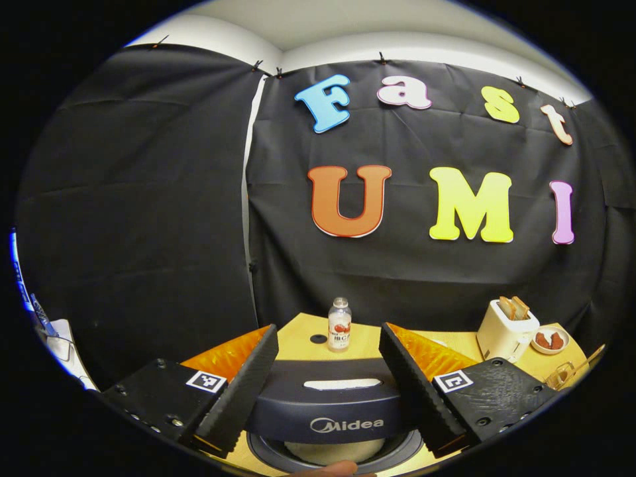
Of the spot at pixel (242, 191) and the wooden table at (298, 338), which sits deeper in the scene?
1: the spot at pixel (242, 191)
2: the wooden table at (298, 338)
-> 1: the spot at pixel (242, 191)
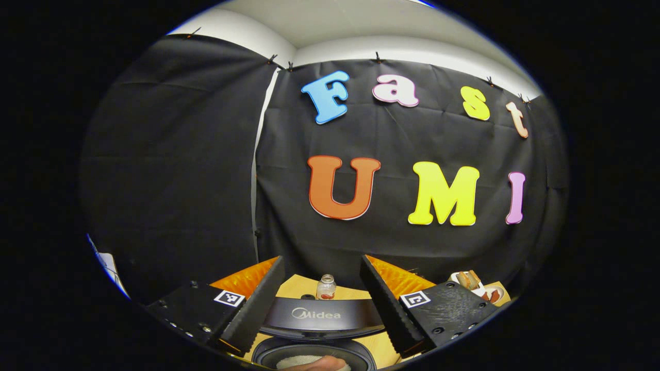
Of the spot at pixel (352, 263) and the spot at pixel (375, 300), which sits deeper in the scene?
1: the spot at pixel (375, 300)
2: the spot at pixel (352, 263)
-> 2: the spot at pixel (352, 263)
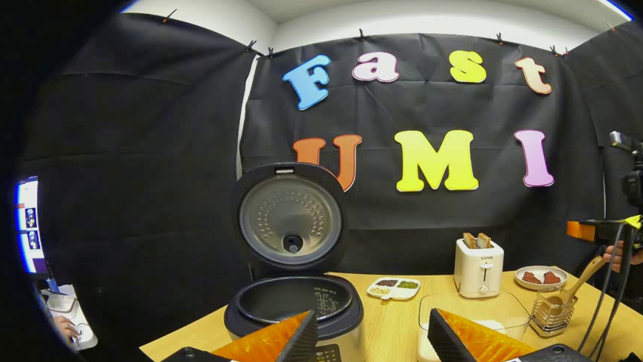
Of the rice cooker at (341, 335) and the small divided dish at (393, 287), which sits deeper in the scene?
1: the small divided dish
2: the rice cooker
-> 1: the small divided dish
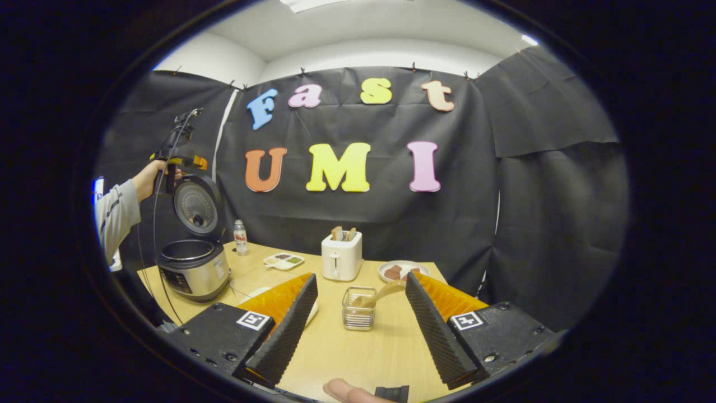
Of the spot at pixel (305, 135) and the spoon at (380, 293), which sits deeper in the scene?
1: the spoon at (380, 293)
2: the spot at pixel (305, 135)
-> 2: the spot at pixel (305, 135)
